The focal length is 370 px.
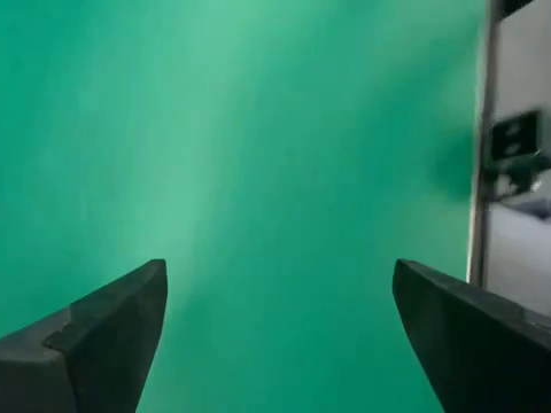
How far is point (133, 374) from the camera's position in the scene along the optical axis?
3.19 inches

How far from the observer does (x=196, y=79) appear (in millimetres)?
235

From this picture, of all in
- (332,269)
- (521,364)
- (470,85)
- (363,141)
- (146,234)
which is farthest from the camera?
(470,85)

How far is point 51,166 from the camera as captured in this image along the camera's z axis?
18.8cm

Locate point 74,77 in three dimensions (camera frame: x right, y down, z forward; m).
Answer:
(-0.113, -0.073, 0.201)

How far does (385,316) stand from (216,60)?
0.211 metres

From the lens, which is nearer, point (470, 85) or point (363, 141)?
point (363, 141)

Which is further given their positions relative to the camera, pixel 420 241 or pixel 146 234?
pixel 420 241

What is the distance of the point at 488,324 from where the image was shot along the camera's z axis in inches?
2.84

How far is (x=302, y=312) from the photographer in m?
0.239

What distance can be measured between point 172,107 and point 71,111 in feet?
0.187

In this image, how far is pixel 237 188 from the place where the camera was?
0.234 meters

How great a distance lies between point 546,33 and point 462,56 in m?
2.522

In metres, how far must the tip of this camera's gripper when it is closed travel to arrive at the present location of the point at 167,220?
0.121

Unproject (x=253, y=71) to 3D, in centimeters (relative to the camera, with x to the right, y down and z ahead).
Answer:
(-1.6, -9.3, 25.6)

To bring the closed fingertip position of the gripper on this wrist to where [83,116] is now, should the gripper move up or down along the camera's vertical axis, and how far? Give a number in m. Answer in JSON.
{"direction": "up", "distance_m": 0.071}

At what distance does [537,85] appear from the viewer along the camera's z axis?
84.34 inches

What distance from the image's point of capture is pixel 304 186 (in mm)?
257

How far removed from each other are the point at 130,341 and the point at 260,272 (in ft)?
0.507

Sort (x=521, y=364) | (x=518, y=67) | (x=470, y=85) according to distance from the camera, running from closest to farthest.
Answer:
1. (x=521, y=364)
2. (x=470, y=85)
3. (x=518, y=67)

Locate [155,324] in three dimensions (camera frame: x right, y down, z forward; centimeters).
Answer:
(-3.1, 3.0, 9.3)

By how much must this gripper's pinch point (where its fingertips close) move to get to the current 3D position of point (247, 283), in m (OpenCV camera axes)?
(-0.020, 0.027, 0.116)

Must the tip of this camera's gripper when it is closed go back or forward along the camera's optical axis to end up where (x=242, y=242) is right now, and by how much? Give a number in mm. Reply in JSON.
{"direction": "forward", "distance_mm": 120}

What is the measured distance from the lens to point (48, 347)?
56 millimetres

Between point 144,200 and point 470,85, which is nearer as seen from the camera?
point 144,200

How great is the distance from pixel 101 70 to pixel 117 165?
0.057 m

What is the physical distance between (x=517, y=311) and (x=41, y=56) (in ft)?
0.777
